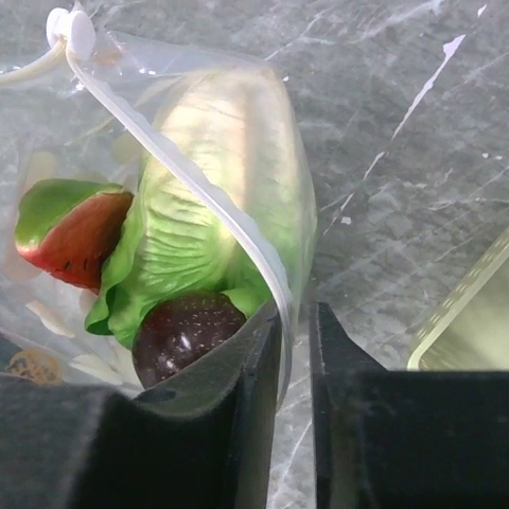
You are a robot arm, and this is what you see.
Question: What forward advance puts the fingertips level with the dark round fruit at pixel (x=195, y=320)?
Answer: 3.1 centimeters

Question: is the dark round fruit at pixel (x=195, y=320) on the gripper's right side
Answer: No

